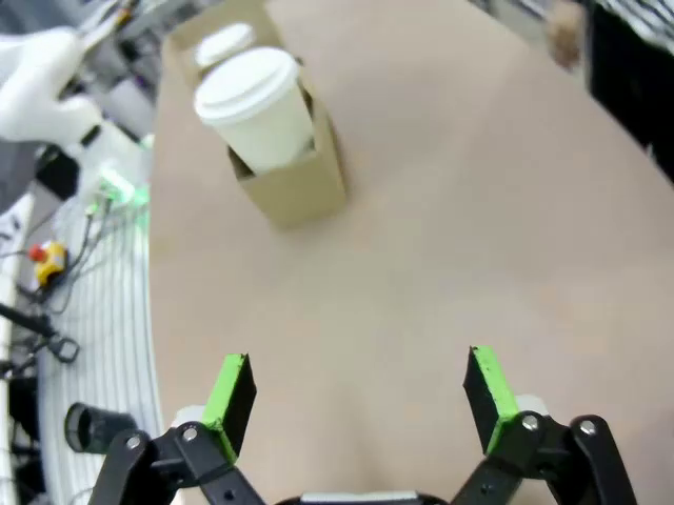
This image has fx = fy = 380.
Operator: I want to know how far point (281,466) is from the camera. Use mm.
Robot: 304 millimeters or so.
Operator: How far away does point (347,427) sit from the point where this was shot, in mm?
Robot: About 303 millimeters from the camera.
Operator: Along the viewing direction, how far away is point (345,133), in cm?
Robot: About 45.5 centimeters from the camera.
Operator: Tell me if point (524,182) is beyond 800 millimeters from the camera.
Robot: no
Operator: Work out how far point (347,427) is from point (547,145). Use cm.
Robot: About 34.9 centimeters apart.
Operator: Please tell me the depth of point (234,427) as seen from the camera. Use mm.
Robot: Depth: 109 millimeters.
